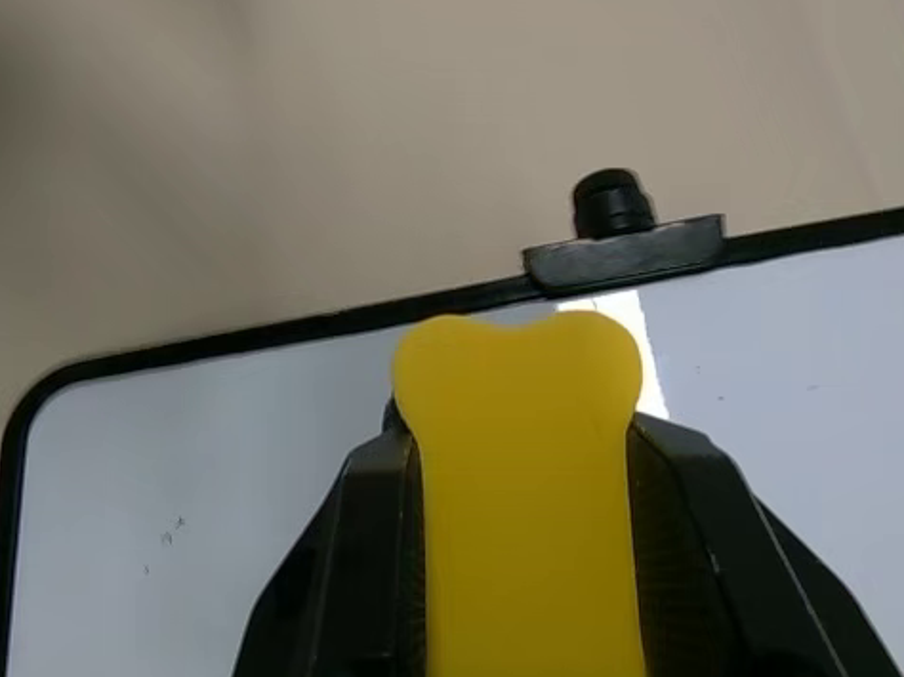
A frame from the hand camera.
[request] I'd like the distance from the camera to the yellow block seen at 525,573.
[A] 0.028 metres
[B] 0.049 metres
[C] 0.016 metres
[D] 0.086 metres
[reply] D
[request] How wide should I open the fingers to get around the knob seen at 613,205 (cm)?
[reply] 1.1 centimetres
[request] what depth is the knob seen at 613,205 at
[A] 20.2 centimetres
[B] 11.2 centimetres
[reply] B
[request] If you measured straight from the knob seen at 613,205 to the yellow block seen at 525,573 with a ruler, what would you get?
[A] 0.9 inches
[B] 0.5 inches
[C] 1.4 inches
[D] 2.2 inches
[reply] D
